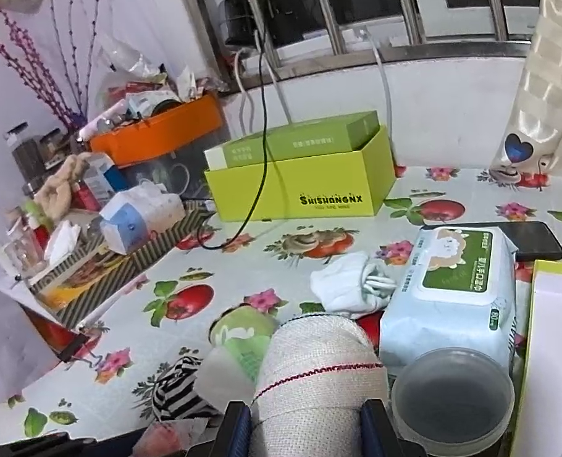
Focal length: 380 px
From where this photo was taken, how far away is pixel column 394, row 44?
Options: 57.1 cm | 452.7 cm | 227.0 cm | 113.8 cm
Answer: 57.1 cm
Please report the distance between the lens and pixel column 99, row 129.
Options: 74.9 cm | 107.8 cm
Answer: 74.9 cm
Let me know the depth of pixel column 521, row 215.
Options: 74.0 cm | 42.7 cm
Answer: 42.7 cm
How much distance separates the camera from pixel column 53, row 140?
Options: 157.9 cm | 103.9 cm
Answer: 103.9 cm
does pixel column 404, row 123 exceed 30 cm in distance from the camera
Options: No | Yes
Answer: Yes
Determine the distance from pixel column 53, row 140 to pixel column 154, row 150.
Options: 194.1 cm | 131.8 cm | 60.8 cm | 89.6 cm
Answer: 60.8 cm
Could you estimate how far pixel column 137, row 153 is from the camera?
Options: 71.5 cm | 33.0 cm | 15.2 cm
Answer: 71.5 cm
